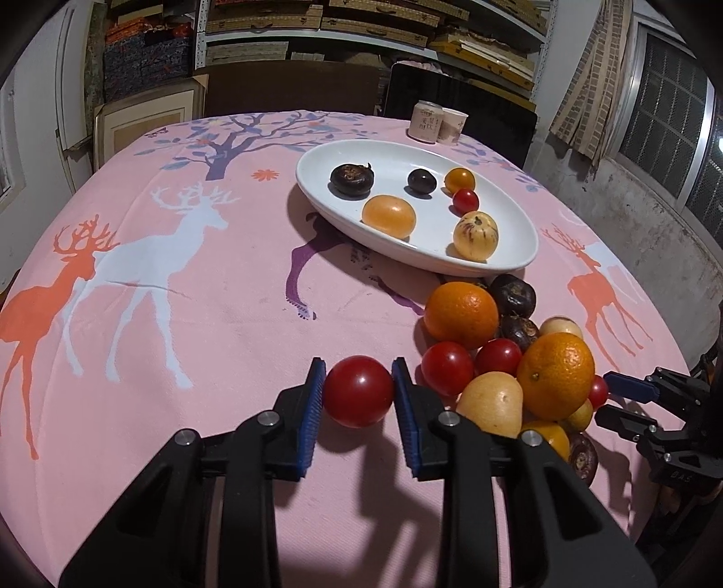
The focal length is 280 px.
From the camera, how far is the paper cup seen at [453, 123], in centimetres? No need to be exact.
50 centimetres.
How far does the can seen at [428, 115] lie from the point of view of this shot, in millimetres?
473 millimetres.
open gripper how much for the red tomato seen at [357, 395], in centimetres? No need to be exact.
3 centimetres.
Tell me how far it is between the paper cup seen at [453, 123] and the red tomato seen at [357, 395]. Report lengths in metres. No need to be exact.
0.62 metres.
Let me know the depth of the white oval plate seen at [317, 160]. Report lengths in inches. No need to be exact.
11 inches.
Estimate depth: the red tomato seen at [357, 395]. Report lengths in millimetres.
105 millimetres.
